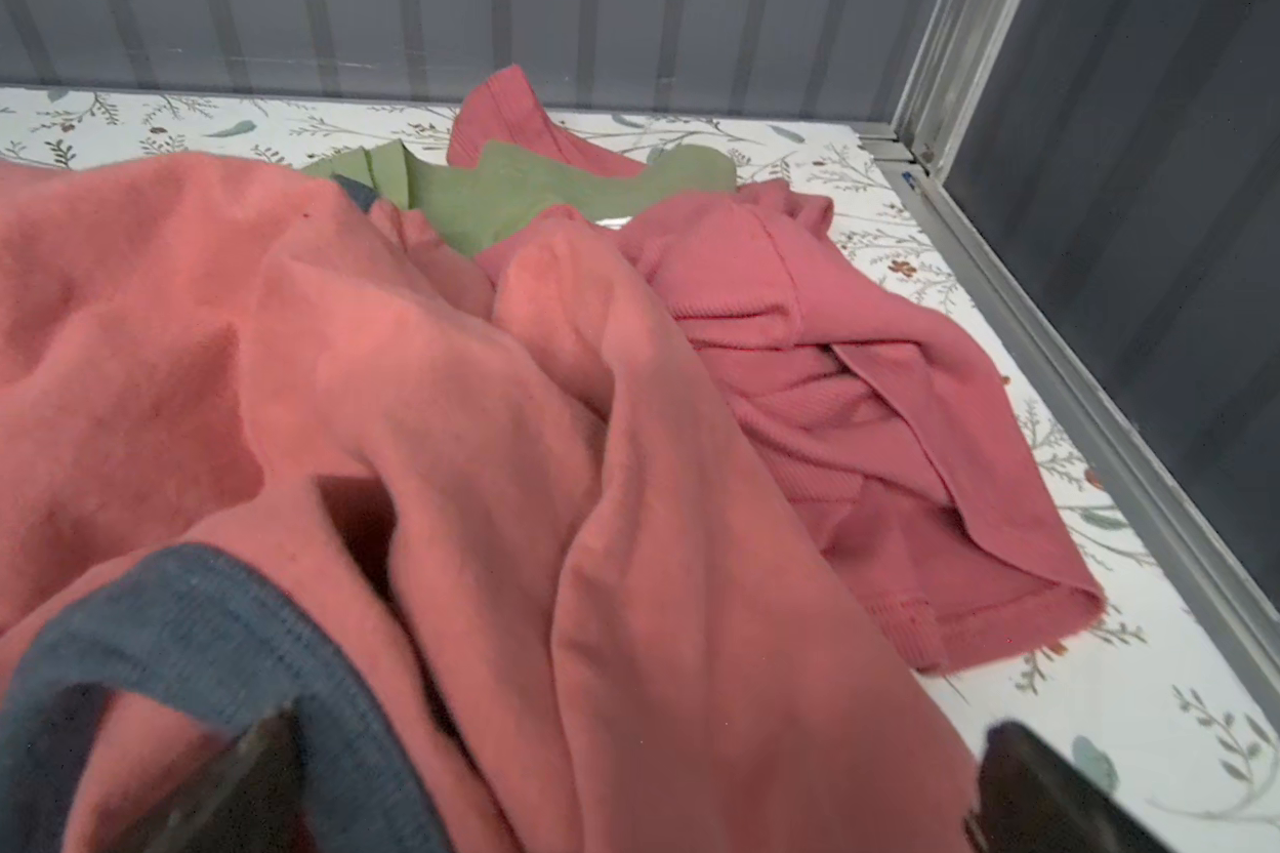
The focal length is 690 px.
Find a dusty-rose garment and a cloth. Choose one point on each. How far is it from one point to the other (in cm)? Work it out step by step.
Dusty-rose garment: at (24, 373), depth ≈ 14.7 cm
Cloth: at (864, 391), depth ≈ 22.0 cm
Gap in the image plane ≈ 20.2 cm
Depth gap = 22.0 - 14.7 = 7.3 cm
Straight-line distance = √(gap in the image plane² + depth gap²) = √(20.2² + 7.3²) = 21.5 cm
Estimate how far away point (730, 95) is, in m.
0.505
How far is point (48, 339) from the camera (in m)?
0.151
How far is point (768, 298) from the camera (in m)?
0.202
